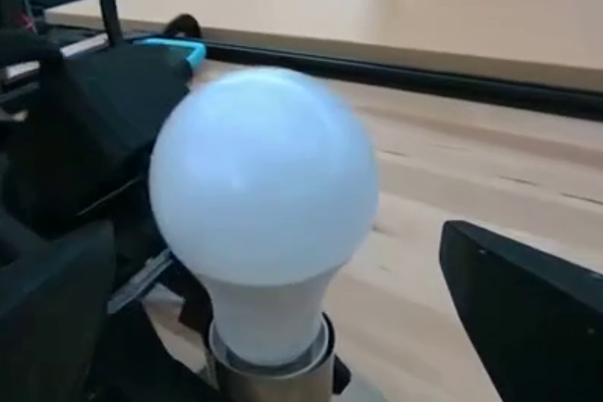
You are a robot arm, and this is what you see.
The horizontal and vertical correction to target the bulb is 0.5 cm to the left and 1.6 cm up.
